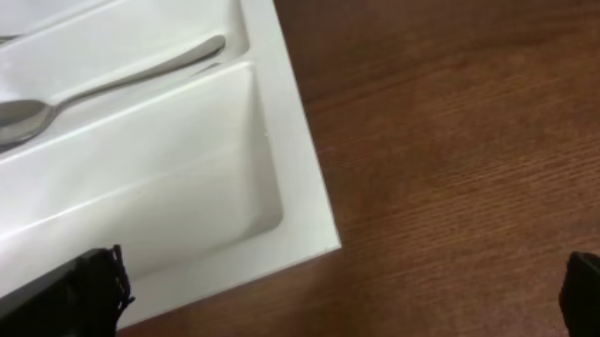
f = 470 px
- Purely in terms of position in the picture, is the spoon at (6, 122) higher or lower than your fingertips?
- higher
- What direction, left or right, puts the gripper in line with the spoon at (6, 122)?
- left
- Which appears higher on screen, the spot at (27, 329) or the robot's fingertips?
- the robot's fingertips
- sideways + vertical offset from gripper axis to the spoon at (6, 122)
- left: 22.3 centimetres; down: 6.8 centimetres
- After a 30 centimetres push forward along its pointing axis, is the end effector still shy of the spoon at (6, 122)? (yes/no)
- no
